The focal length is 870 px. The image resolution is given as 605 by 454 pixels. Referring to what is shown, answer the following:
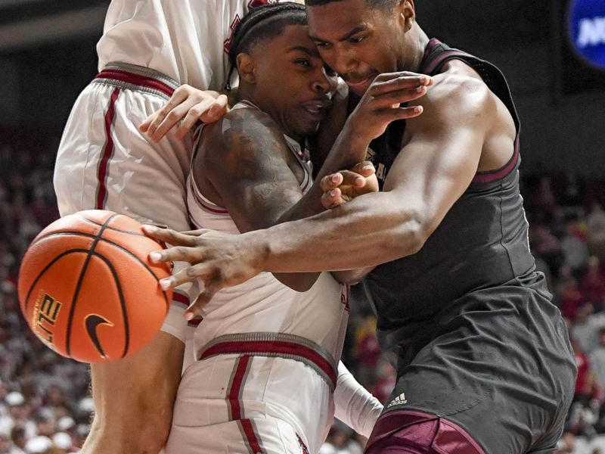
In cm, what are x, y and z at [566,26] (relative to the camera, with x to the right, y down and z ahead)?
(297, -226, 976)

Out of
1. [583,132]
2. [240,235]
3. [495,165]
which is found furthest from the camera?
[583,132]

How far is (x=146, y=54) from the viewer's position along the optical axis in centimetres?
322

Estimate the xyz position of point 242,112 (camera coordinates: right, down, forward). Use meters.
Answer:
(-0.20, -0.38, 2.87)

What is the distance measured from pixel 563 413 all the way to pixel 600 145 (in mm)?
11203

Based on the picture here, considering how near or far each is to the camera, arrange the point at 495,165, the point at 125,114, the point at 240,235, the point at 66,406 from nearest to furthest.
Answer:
the point at 240,235 → the point at 495,165 → the point at 125,114 → the point at 66,406

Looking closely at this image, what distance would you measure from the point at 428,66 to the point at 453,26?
10824 millimetres

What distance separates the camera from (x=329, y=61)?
9.38ft

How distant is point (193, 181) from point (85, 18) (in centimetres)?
1262

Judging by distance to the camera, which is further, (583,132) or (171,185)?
(583,132)

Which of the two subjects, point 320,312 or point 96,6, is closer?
point 320,312

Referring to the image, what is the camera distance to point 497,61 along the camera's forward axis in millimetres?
13711

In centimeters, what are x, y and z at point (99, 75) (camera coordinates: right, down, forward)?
(-78, -58, 331)

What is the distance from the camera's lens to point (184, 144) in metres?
3.14

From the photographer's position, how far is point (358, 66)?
110 inches

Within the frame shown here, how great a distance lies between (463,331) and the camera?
265 centimetres

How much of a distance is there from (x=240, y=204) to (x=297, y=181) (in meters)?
0.21

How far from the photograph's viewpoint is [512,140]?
275cm

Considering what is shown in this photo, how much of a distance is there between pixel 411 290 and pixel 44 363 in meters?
9.19

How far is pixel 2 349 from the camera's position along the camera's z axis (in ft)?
36.6

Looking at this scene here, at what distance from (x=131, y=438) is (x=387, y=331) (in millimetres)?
939

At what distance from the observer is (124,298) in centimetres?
218

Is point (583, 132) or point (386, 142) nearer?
point (386, 142)
